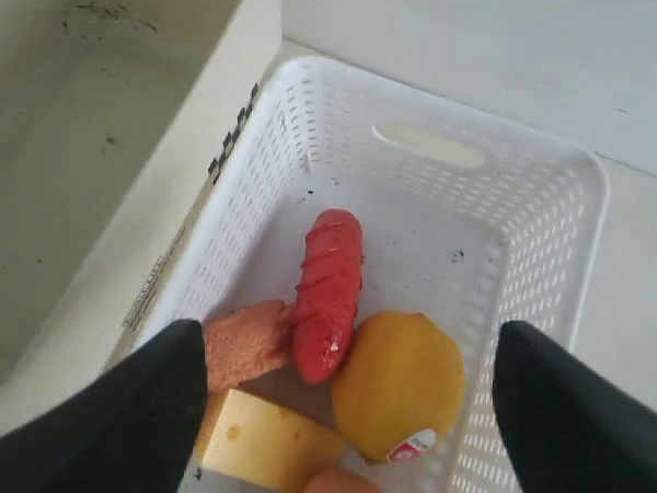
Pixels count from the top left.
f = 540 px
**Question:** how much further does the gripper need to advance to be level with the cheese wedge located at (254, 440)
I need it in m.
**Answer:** The cheese wedge located at (254, 440): 0.079m.

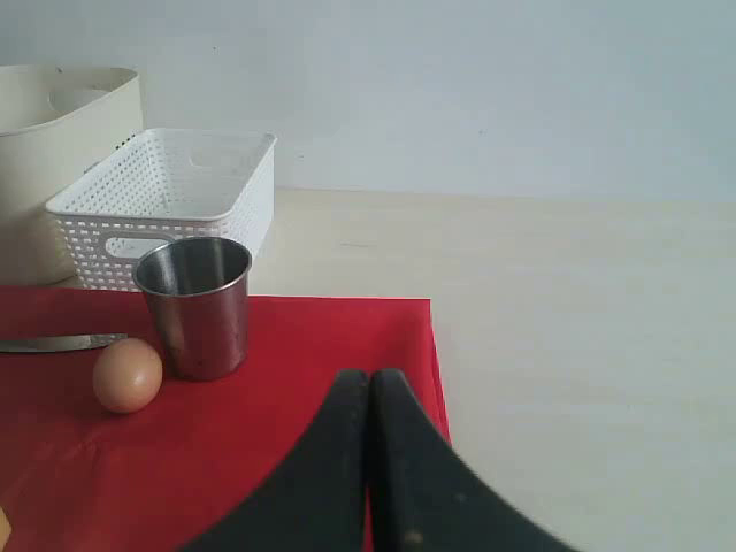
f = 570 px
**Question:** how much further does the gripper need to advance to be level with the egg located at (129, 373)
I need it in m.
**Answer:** The egg located at (129, 373): 0.211m.

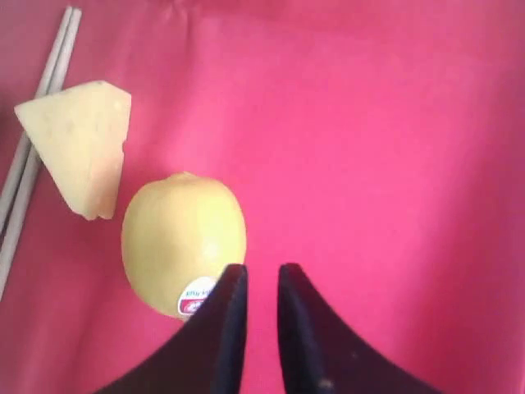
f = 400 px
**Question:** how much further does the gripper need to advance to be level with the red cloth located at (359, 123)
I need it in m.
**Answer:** The red cloth located at (359, 123): 0.108m.

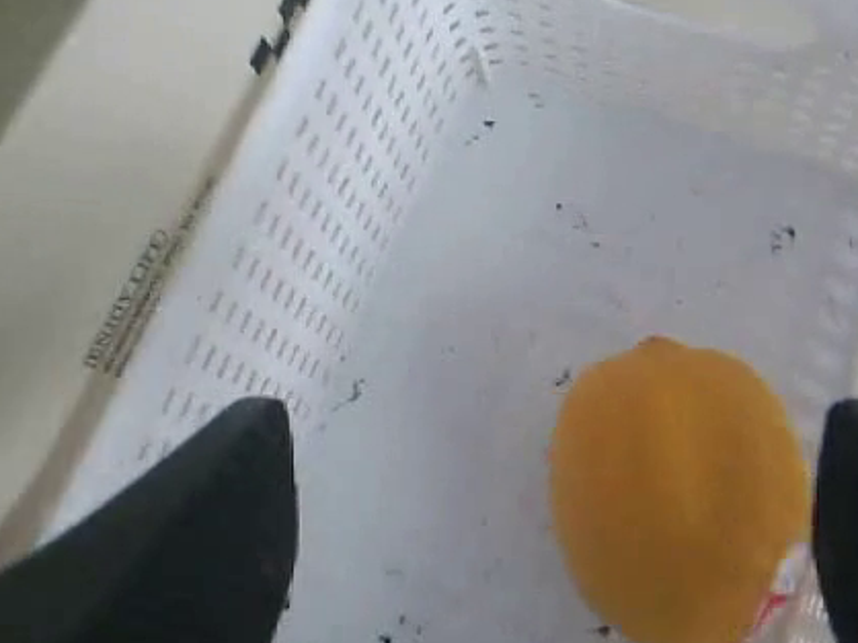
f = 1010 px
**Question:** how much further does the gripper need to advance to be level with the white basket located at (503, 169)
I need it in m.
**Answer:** The white basket located at (503, 169): 0.172m.

